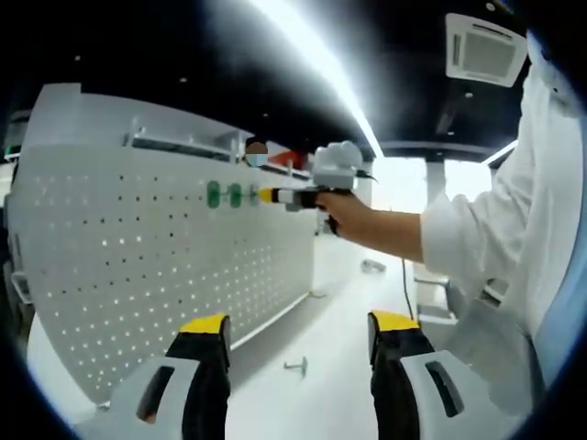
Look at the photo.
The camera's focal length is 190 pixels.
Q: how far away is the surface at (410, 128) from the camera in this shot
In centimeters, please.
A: 337.6 cm
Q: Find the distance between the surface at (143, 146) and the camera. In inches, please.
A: 64.2 in
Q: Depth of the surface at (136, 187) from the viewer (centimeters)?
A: 18.1 cm
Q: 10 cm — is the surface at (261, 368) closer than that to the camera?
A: no
